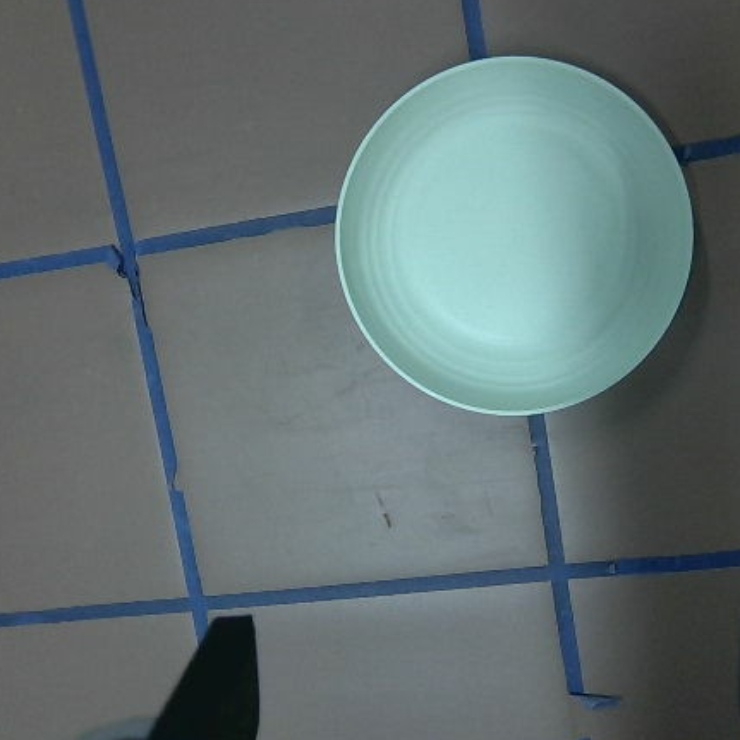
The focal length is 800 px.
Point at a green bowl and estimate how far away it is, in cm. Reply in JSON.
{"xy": [517, 234], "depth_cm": 46.7}
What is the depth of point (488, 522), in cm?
49.8
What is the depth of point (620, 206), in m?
0.455
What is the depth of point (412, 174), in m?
0.467
